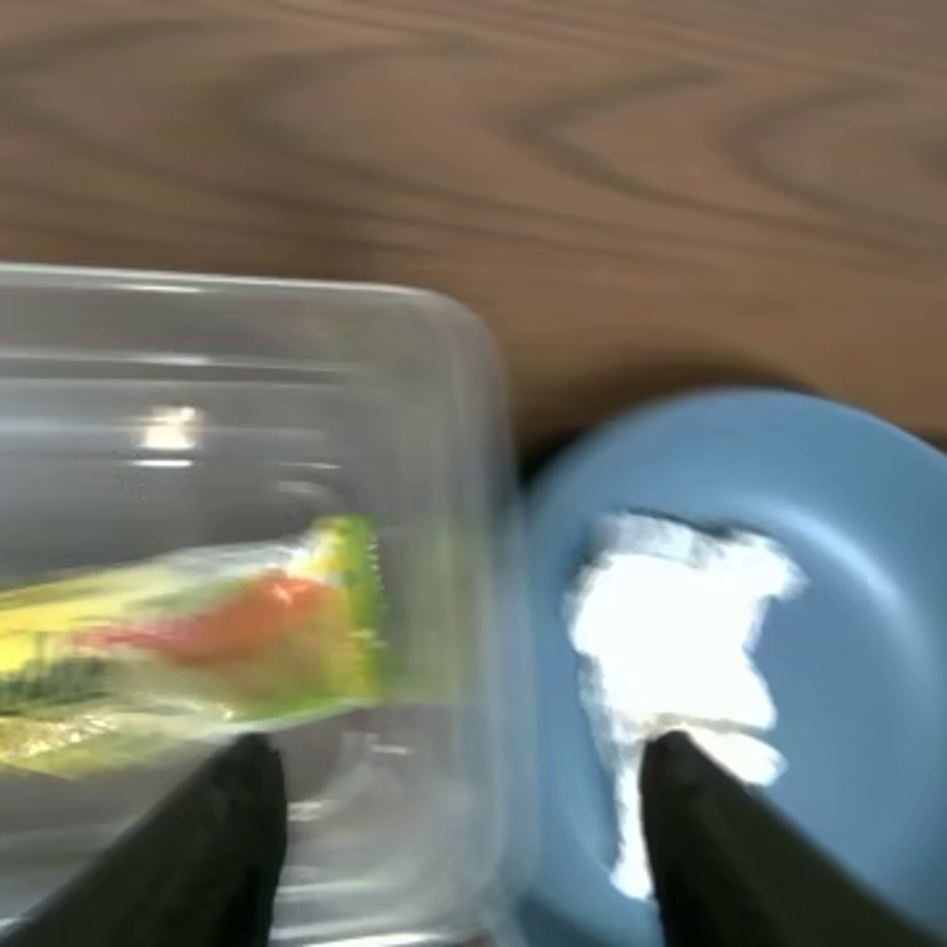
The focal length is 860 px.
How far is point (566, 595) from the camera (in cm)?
27.4
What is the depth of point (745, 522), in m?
0.293
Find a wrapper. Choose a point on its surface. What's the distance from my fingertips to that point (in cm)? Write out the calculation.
Where the fingertips would meet: pixel (444, 778), depth ≈ 9.5 cm
Wrapper: pixel (64, 674), depth ≈ 21.1 cm
Forward = object depth - fingertip depth = 21.1 - 9.5 = 11.6 cm
Right of the fingertips ≈ -9.6 cm
Down from the fingertips ≈ 1.6 cm
Total distance = sqrt(forward^2 + right^2 + down^2) = sqrt(11.6^2 + (-9.6)^2 + 1.6^2) = 15.1 cm
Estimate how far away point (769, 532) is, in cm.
29.5
